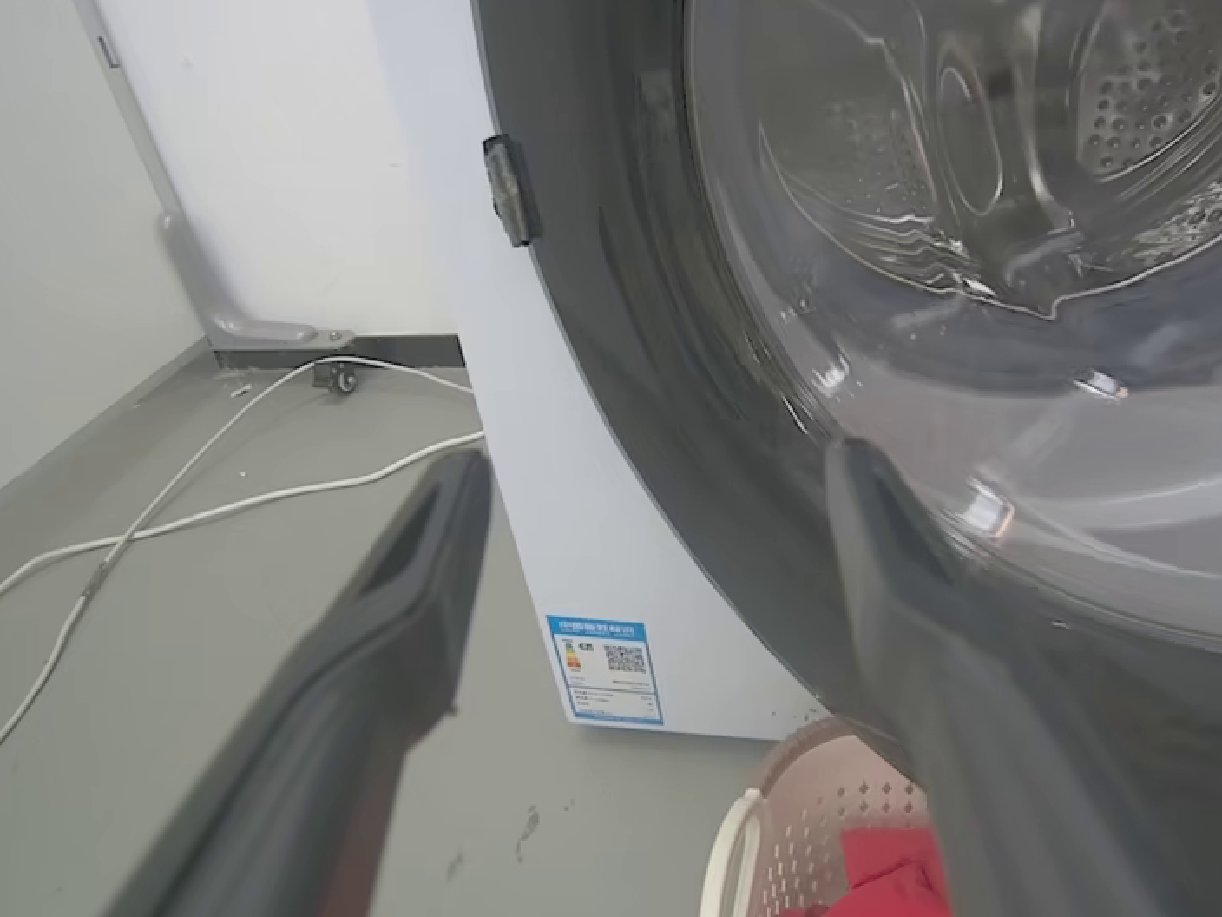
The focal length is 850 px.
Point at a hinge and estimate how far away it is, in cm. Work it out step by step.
Position in the image: (500, 153)
Opposite edges: (496, 135), (523, 245)
Size in the image = √((523 − 496)² + (245 − 135)²) = 113 px
True size ≈ 4.8 cm
Depth = focal length × true size / size in the image = 850 × 4.8 / 113 = 36.1 cm
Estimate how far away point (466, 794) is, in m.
0.63
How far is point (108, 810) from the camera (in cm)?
65.6
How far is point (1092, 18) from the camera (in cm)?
36.1
